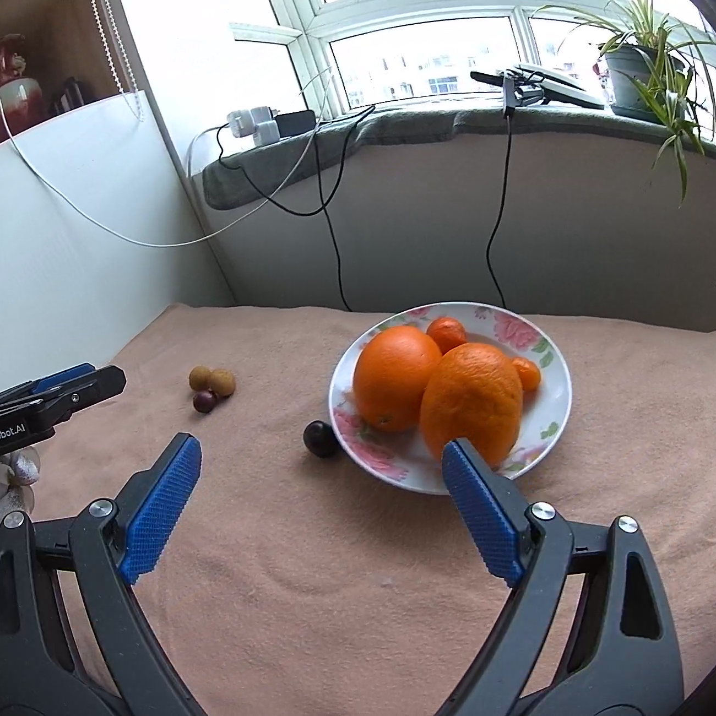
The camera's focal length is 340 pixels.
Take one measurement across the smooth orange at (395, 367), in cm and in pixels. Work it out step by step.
True span ≈ 7.2 cm
Opposite edges: (374, 427), (411, 326)
Span in the image = √((411 − 374)² + (427 − 326)²) = 108 px
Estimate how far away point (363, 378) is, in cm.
21.6
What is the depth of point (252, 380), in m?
0.333
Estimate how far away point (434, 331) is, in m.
0.249
